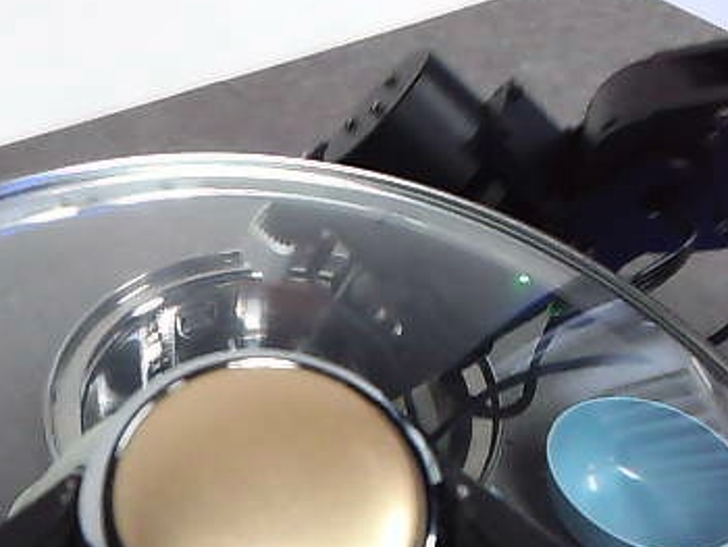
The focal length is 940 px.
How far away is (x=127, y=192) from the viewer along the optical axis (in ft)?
0.64

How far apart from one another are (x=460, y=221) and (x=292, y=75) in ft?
2.75

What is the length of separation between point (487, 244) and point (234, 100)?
31.38 inches

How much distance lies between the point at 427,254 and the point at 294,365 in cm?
9.4

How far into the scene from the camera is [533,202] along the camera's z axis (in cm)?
40.0

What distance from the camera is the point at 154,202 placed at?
0.641 ft

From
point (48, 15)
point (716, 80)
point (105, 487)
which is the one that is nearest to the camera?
point (105, 487)

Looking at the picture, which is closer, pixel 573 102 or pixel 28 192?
pixel 28 192

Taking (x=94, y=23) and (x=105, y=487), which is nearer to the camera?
(x=105, y=487)

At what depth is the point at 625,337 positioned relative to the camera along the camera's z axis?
0.672 feet

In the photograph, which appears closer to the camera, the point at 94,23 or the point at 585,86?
the point at 94,23

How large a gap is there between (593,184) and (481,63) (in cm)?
68.9

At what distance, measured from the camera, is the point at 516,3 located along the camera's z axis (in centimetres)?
117.5

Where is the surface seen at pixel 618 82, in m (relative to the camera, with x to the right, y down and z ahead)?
(0.101, -0.077, 0.397)

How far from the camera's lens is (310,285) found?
203 millimetres

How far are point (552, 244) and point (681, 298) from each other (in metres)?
0.60

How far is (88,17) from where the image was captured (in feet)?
2.87

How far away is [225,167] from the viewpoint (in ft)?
0.66

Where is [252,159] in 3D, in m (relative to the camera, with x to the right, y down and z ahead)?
(-0.024, -0.025, 0.203)

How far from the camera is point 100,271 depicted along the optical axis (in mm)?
188

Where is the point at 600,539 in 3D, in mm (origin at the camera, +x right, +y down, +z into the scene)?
(130, 149, 540)

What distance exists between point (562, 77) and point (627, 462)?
0.54 meters

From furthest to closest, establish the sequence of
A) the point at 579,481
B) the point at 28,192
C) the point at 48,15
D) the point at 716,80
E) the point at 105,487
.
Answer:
the point at 48,15 → the point at 579,481 → the point at 716,80 → the point at 28,192 → the point at 105,487
